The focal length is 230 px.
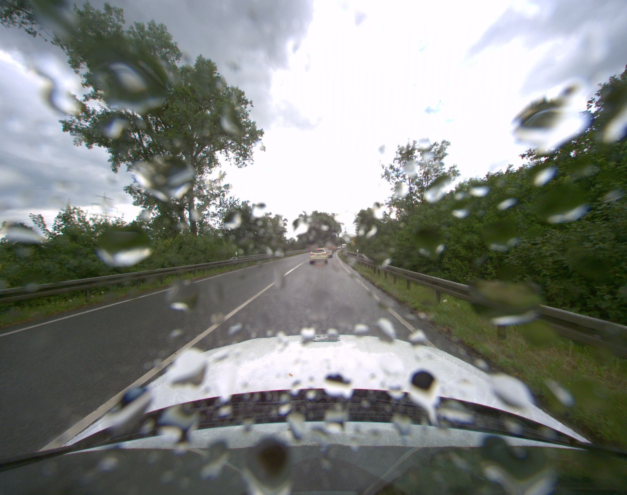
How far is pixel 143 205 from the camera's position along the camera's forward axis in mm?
29127

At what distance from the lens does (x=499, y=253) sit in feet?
21.2

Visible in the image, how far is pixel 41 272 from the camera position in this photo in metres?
7.65

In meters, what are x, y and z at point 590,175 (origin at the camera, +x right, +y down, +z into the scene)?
(6.96, -1.77, 5.99)

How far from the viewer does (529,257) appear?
5.24 metres

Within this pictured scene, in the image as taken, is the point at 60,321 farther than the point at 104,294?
No

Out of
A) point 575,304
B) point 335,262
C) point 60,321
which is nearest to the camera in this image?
point 575,304

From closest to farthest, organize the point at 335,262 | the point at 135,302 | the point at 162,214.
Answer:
the point at 135,302
the point at 335,262
the point at 162,214

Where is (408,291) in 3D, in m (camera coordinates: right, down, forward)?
(2.72, 1.34, 7.02)

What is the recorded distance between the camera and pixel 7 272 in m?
5.93

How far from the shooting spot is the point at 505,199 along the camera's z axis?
776 cm

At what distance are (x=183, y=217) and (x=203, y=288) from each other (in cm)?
2460

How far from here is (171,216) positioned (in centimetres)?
3018

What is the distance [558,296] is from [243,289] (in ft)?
28.0

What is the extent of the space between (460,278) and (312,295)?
4.51m

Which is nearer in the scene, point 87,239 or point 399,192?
point 87,239

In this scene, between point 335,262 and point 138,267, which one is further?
point 335,262

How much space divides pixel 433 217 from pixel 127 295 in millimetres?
12084

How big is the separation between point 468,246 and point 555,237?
3356 mm

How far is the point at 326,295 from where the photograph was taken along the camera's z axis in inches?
290

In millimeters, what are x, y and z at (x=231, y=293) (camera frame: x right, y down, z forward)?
(-3014, 1610, 8145)

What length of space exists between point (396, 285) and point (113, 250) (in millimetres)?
11177

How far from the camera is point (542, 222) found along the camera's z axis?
20.6 feet
